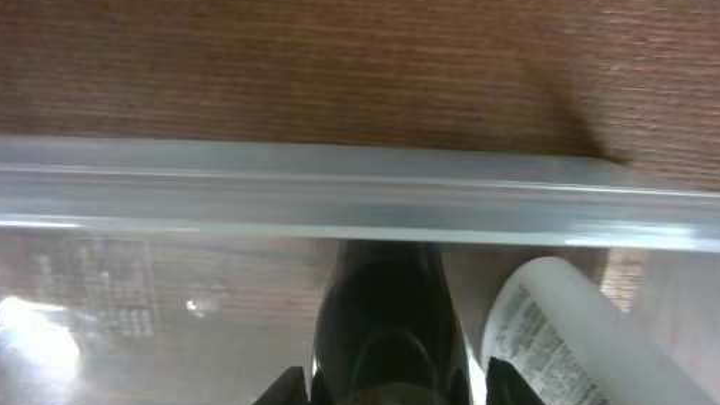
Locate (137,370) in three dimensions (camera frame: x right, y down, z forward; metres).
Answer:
(-0.088, 0.066, 0.183)

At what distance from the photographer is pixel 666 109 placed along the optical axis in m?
0.15

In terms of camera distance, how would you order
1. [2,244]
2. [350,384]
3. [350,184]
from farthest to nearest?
[2,244]
[350,184]
[350,384]

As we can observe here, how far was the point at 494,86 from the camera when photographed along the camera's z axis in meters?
0.15

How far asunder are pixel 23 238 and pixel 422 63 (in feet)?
0.50

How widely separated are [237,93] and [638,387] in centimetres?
13.7

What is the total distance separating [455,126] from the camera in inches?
6.04

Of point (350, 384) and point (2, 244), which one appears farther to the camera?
point (2, 244)

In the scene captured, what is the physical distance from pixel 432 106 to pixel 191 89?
0.08 meters

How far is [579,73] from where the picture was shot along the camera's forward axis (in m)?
0.15

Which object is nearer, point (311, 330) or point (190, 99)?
point (190, 99)

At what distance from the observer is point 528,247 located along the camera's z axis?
0.16 metres

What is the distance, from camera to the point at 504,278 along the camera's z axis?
16.4 centimetres

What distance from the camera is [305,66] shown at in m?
0.15

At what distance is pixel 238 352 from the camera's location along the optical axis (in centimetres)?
17.9

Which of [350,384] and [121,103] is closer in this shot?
[350,384]

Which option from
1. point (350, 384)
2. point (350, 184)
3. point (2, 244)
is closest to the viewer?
point (350, 384)

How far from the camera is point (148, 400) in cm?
18.7

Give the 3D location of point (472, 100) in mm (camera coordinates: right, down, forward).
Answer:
(37, -33, 151)

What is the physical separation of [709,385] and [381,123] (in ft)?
0.55

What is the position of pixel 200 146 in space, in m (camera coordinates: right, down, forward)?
(-0.053, -0.019, 0.158)

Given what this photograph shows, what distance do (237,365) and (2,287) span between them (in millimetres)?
92

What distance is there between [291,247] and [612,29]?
127mm
